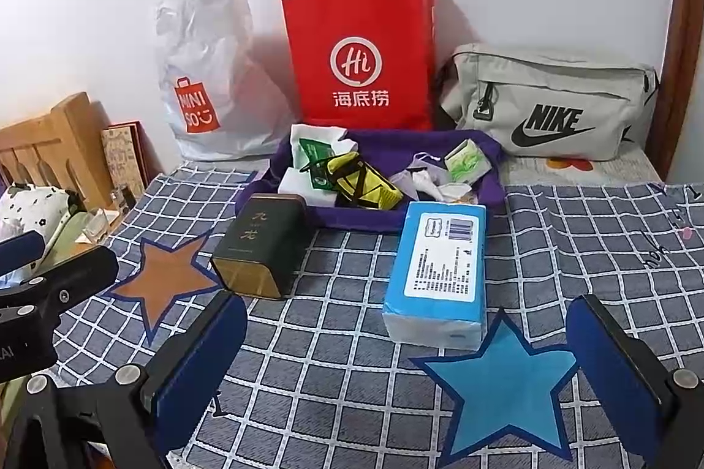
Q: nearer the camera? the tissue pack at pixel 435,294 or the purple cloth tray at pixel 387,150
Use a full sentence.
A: When the tissue pack at pixel 435,294 and the purple cloth tray at pixel 387,150 are compared by distance to the camera, the closer is the tissue pack.
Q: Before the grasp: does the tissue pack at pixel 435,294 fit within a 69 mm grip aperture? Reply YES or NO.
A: NO.
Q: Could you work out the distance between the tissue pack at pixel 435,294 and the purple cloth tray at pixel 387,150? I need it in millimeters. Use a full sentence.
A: The estimated distance from the purple cloth tray at pixel 387,150 to the tissue pack at pixel 435,294 is 347 mm.
